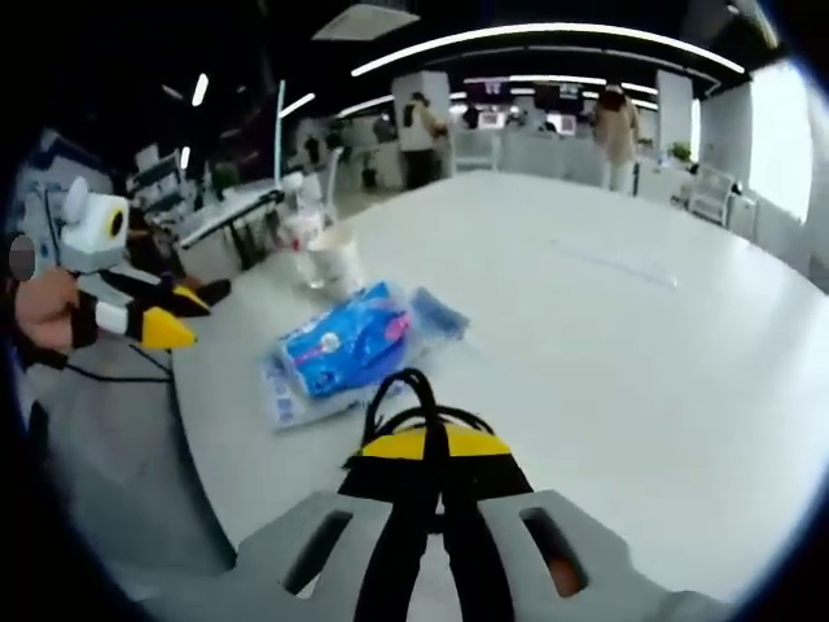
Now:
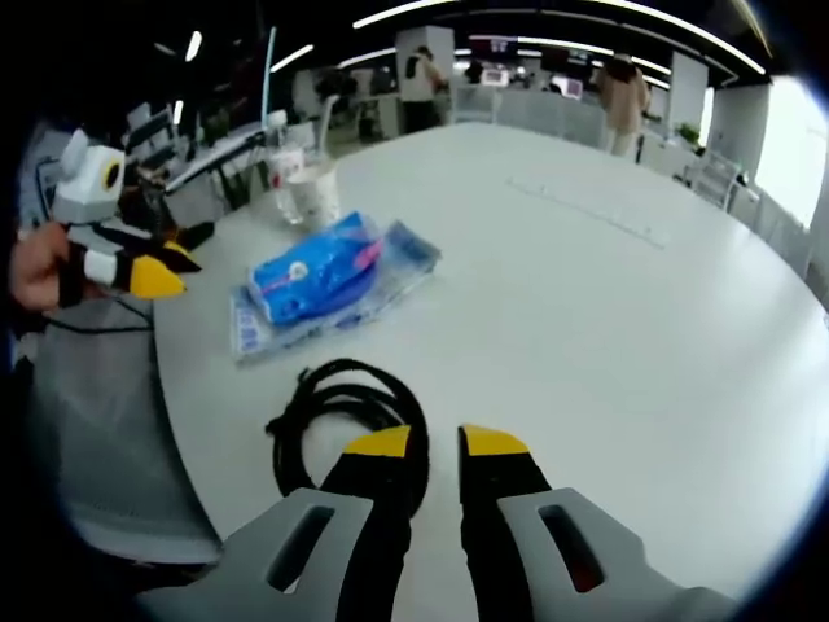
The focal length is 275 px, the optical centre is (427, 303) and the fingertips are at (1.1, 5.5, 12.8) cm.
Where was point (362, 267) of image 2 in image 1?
[394, 339]
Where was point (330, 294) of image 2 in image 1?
[365, 367]
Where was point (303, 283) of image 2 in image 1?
[336, 354]
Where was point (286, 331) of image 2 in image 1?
[323, 402]
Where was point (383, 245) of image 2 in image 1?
[411, 315]
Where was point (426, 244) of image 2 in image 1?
[454, 313]
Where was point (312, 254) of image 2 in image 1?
[342, 325]
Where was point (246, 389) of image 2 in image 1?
[286, 458]
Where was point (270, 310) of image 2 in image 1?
[304, 381]
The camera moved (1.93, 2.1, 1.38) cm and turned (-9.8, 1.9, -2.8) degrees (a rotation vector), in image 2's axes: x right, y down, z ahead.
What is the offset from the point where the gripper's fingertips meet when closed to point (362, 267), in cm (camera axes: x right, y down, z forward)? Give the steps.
In image 1: (394, 339)
Lens distortion: small
Without the rotation = (394, 339) rotated by (9.8, -1.9, 2.8) degrees = (384, 290)
Disparity in y = 290 - 267 = 23 px
Pixels from centre = 290 - 303 = -13 px
Depth = (focal length × move down - pixels from centre × move ahead) / disparity = (275 × 2.1 - (-13) × 1.38) / 23 = (577.5 - (-17.94)) / 23 = 595.44 / 23 = 25.9 cm
Right of the camera ≈ -6.4 cm
Down from the camera ≈ -3.5 cm
From the fingertips = (right, down, depth) - fingertips = (-6.4, -3.5, 25.9) - (1.1, 5.5, 12.8) = (-7.5, -9.0, 13.1) cm
Between the fingers? no
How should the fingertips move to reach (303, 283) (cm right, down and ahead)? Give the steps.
In image 1: (336, 354)
Lens distortion: too large to triangulate
Depth by eye ≈ 24.1 cm
Right of the camera ≈ -11.7 cm
Down from the camera ≈ -2.0 cm
From the fingertips = (right, down, depth) - fingertips = (-11.7, -2.0, 24.1) - (1.1, 5.5, 12.8) = (-12.8, -7.5, 11.3) cm
Between the fingers? no
